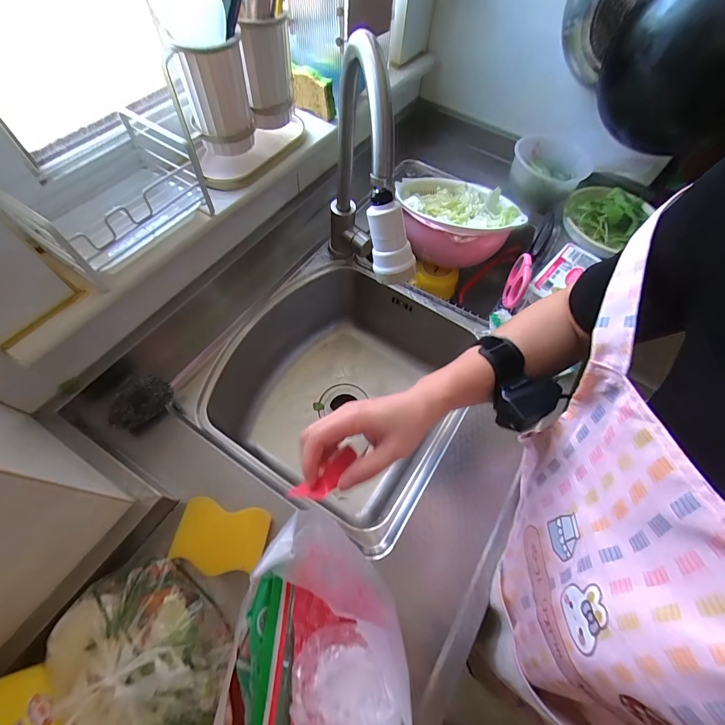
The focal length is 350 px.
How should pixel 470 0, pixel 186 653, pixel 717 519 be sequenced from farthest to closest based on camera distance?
pixel 470 0, pixel 186 653, pixel 717 519

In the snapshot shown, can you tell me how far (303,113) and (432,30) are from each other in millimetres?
363

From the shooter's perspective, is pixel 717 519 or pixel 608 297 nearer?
pixel 717 519

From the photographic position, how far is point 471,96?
0.79m

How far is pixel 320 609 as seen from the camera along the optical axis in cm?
32.1

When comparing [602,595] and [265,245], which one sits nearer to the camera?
[602,595]

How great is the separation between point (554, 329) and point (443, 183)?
21.14 inches

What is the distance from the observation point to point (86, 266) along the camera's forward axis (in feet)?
1.25

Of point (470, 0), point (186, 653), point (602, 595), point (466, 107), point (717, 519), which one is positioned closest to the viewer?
point (717, 519)

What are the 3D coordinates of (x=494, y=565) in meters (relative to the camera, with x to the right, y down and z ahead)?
(0.165, 0.253, 0.435)

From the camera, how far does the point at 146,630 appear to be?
0.34 meters

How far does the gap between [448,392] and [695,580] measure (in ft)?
0.62

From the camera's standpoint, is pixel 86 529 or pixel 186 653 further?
pixel 86 529

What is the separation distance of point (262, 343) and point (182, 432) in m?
0.22

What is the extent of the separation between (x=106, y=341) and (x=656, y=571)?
2.231 feet

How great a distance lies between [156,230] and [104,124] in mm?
150

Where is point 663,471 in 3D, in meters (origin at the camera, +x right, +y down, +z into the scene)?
(0.181, 0.066, 0.209)

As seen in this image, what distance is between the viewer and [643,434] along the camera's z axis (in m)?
0.23

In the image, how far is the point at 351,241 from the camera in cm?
63.1

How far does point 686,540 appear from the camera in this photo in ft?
0.65

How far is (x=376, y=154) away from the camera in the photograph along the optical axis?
352 mm

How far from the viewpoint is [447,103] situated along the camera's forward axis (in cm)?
78.6

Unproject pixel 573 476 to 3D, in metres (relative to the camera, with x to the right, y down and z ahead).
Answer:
(0.183, 0.099, 0.303)
